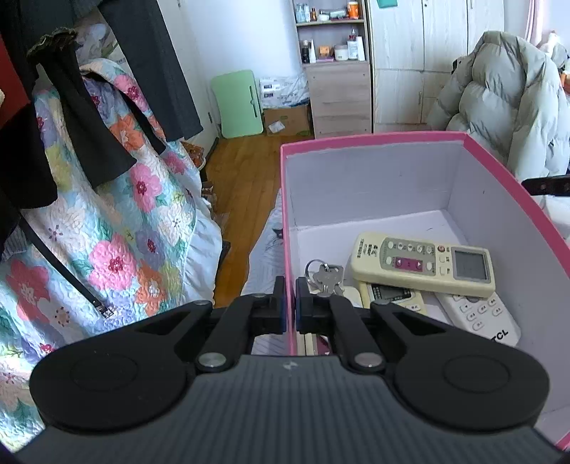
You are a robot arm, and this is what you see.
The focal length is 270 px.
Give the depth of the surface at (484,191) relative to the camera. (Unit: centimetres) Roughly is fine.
21 centimetres.
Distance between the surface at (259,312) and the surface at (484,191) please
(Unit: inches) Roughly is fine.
10 inches.
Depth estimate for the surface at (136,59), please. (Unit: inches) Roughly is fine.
23 inches.
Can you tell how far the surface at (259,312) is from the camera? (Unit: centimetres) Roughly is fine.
10 centimetres.
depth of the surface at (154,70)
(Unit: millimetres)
612 millimetres.
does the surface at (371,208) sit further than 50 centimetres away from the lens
No.
